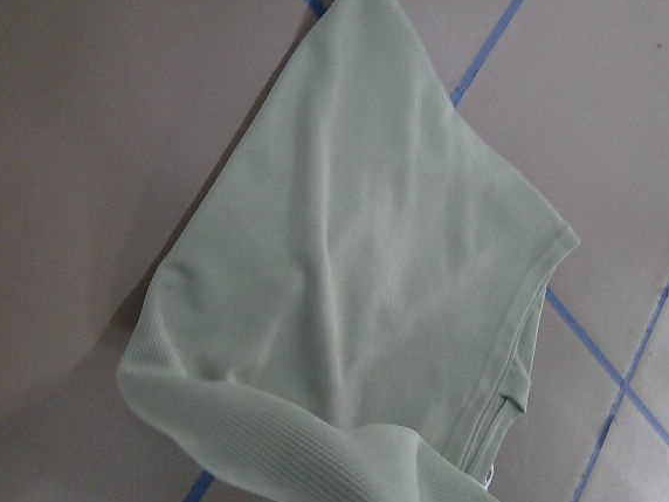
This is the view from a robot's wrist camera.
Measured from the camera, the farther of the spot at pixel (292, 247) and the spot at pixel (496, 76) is the spot at pixel (496, 76).
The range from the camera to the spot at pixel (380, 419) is 426 millimetres.
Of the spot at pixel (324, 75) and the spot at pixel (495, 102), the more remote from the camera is the spot at pixel (495, 102).
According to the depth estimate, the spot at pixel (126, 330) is 323 millimetres from the camera.
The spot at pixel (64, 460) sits 308 millimetres from the camera.
